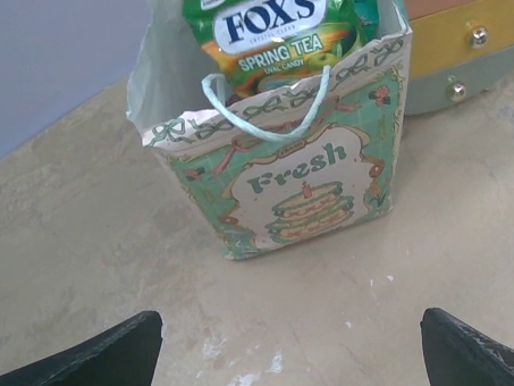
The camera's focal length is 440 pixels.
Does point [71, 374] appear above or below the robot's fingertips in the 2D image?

Below

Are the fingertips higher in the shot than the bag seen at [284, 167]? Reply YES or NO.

NO

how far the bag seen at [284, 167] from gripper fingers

23 centimetres

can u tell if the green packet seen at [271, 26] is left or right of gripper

Left

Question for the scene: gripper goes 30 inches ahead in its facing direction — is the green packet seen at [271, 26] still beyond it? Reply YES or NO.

NO

